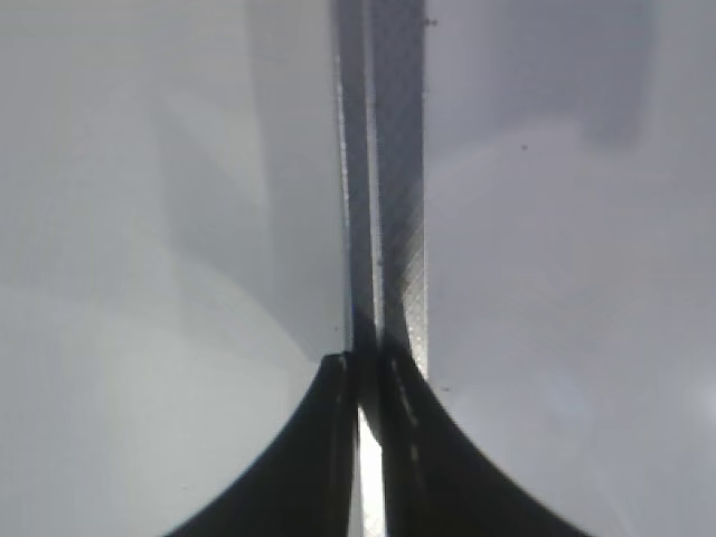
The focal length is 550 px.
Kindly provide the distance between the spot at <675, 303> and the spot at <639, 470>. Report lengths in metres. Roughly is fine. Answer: Approximately 0.05 metres
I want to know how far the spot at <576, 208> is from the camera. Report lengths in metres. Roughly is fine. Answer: Approximately 0.12 metres
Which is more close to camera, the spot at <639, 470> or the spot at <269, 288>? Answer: The spot at <269, 288>
